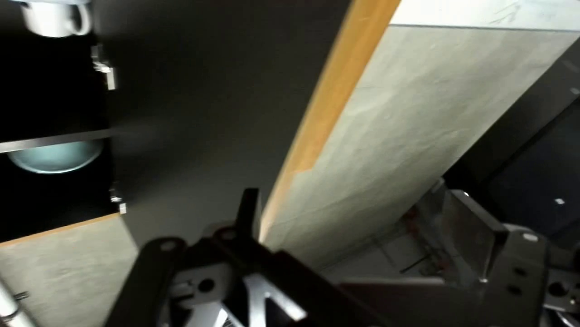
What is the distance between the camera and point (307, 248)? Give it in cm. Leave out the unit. 377.9
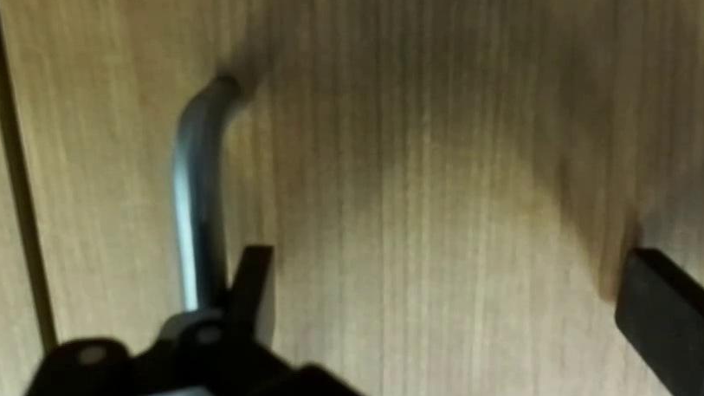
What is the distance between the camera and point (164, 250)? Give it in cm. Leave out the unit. 15.6
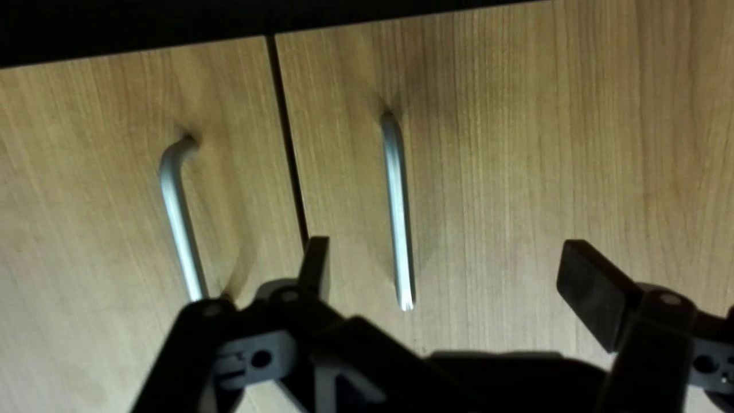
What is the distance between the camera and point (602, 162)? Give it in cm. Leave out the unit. 22.7
